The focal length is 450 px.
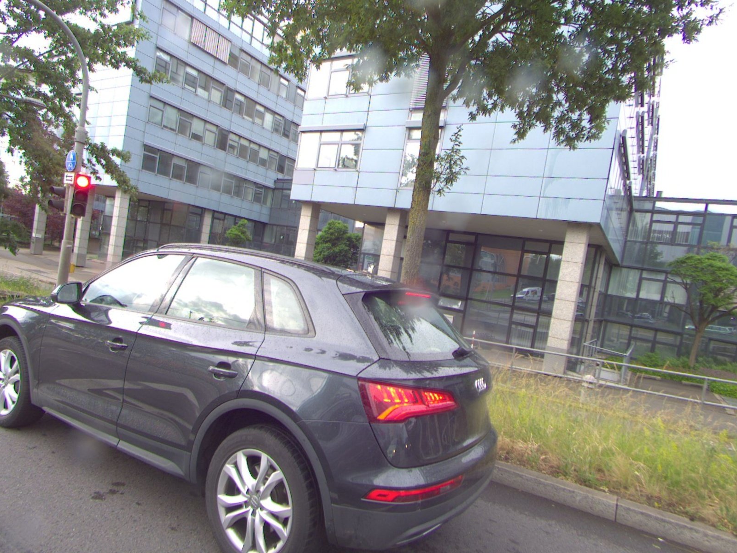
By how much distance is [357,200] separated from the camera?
68.5 ft

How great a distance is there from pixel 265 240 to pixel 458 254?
23.7 m

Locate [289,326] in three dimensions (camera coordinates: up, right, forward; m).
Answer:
(-0.28, -0.46, 2.62)

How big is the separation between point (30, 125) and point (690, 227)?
31.9 meters

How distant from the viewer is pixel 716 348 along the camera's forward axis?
102ft

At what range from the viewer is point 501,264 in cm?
2364

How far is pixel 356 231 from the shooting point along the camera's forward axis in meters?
39.0

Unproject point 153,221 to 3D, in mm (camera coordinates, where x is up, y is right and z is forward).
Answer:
(4672, -19000, 39332)

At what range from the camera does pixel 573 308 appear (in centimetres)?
1649

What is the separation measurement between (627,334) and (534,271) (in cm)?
757

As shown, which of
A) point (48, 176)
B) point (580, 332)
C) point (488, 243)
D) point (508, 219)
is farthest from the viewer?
point (488, 243)

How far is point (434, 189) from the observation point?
6301 millimetres

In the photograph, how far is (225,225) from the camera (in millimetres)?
36725

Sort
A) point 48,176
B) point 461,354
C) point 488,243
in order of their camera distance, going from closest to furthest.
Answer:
point 461,354, point 48,176, point 488,243

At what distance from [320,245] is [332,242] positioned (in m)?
2.93

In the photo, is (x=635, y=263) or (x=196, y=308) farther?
(x=635, y=263)

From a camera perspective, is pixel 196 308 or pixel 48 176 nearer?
pixel 196 308

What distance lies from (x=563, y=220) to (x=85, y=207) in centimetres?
1459

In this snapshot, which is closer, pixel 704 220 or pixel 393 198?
pixel 393 198

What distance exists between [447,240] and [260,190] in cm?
2348

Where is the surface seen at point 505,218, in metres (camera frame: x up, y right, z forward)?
(2.16, 5.32, 18.11)

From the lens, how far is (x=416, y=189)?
20.7 feet

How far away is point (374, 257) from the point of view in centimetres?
2745
